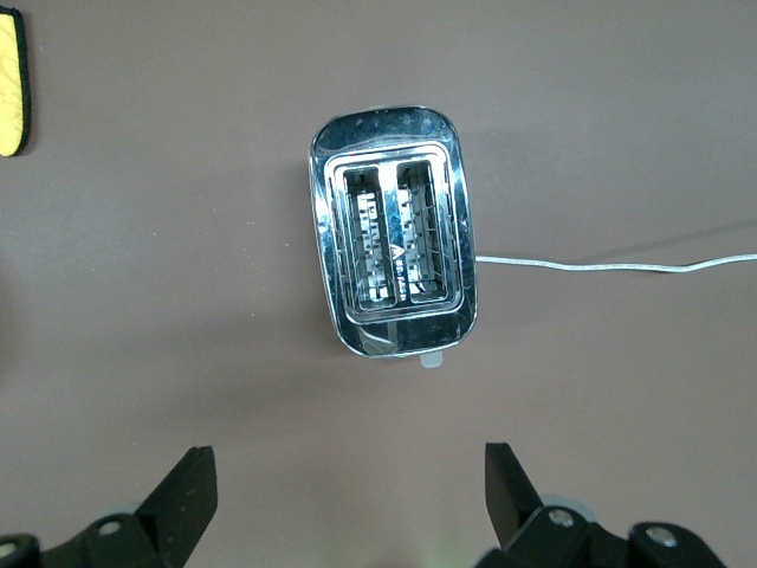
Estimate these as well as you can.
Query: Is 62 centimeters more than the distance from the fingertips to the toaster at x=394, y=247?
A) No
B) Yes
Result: B
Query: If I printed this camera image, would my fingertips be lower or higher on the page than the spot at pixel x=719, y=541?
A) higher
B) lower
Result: A
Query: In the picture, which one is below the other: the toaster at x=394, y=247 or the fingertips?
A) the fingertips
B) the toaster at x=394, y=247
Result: A
